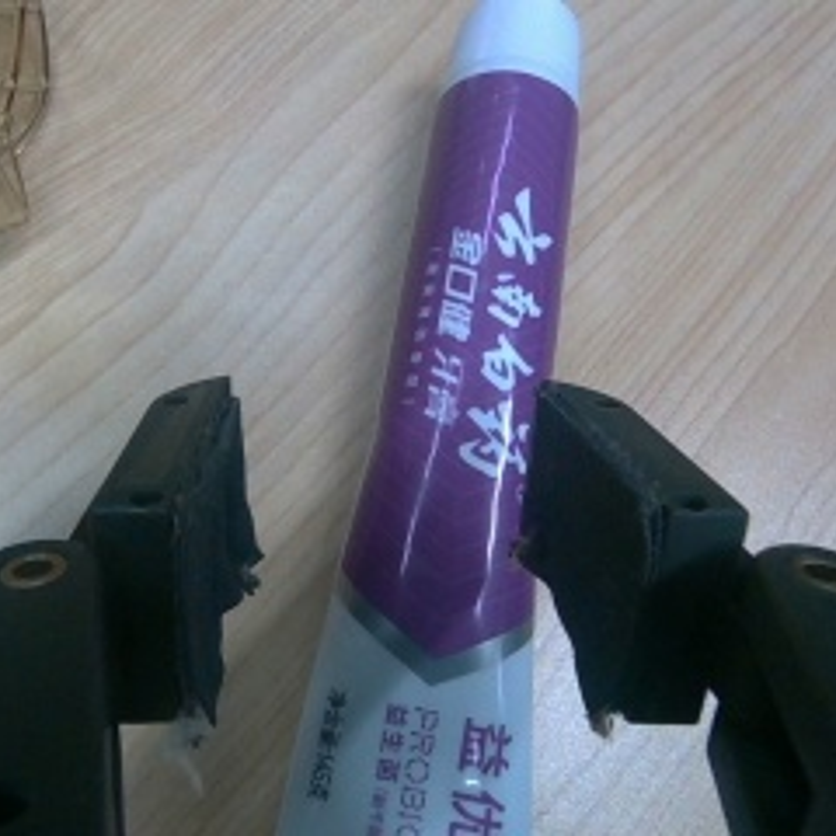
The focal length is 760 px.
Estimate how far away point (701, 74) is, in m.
0.188
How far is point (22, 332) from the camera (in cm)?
15.3
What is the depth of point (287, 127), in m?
0.174
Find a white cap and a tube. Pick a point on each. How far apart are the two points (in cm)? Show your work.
White cap: pixel (510, 47), depth ≈ 14.8 cm
Tube: pixel (412, 754), depth ≈ 11.6 cm
Difference across the image ≈ 12.7 cm
Depth difference = 14.8 - 11.6 = 3.2 cm
Straight-line distance = sqrt(difference across the image^2 + depth difference^2) = sqrt(12.7^2 + 3.2^2) = 13.1 cm
